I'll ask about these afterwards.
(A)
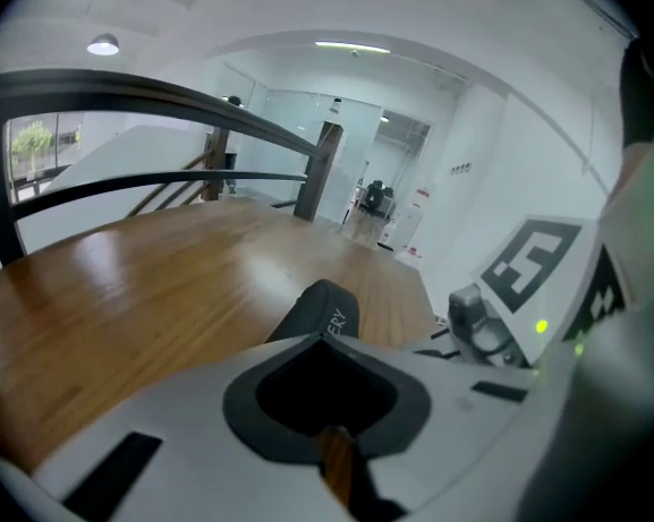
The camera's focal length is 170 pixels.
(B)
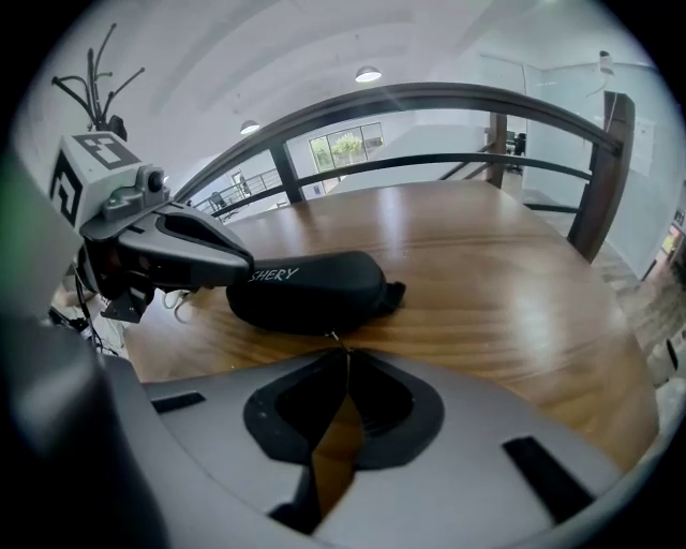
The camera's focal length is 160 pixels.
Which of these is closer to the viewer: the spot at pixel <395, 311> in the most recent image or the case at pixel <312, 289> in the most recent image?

case at pixel <312, 289> in the most recent image

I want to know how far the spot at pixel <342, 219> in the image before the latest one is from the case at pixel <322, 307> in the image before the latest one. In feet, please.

12.0

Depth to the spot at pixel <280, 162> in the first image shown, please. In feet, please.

10.7

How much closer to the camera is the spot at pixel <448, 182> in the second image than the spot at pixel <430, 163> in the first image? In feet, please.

6.9

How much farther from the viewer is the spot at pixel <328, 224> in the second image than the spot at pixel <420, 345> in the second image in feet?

0.7

